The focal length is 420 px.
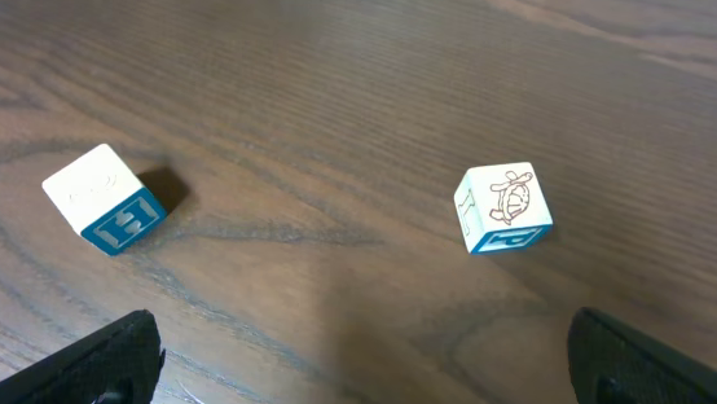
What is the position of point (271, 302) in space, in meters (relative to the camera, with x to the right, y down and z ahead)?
(-0.038, 0.043, 0.183)

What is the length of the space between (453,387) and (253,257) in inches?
4.00

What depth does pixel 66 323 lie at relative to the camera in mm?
176

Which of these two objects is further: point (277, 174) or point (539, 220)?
point (277, 174)

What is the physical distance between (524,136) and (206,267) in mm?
175

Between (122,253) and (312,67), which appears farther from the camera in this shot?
(312,67)

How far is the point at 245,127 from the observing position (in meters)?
0.221

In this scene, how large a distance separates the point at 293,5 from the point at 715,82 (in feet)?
0.863

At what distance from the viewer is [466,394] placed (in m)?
0.170

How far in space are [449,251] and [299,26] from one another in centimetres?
16.4

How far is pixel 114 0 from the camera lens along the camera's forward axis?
0.848 ft

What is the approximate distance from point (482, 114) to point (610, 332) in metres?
0.171

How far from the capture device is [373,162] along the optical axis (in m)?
0.215

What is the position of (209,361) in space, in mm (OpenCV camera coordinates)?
(-61, 65, 172)

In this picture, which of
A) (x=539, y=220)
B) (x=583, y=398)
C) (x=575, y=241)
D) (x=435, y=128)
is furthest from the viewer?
(x=435, y=128)

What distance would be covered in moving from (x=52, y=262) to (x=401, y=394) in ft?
0.533

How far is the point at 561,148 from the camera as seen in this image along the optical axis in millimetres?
224

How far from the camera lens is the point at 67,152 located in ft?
0.689

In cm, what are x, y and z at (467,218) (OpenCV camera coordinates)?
(5.0, 0.7, 19.0)

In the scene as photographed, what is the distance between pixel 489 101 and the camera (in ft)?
0.772

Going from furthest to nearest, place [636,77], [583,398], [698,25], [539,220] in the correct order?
1. [698,25]
2. [636,77]
3. [539,220]
4. [583,398]

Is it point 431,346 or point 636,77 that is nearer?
point 431,346

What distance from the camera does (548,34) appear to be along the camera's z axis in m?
0.261
